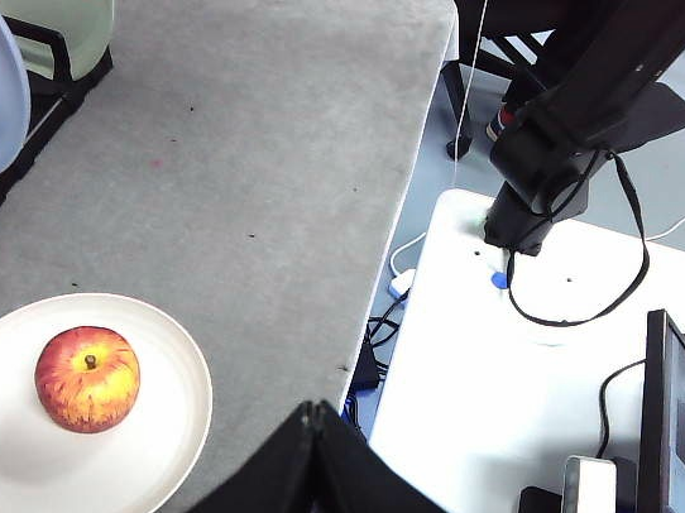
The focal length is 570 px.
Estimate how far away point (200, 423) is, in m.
0.441
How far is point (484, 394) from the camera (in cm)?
49.9
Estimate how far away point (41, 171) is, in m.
0.573
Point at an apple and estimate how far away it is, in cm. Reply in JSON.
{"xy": [86, 369], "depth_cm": 41.7}
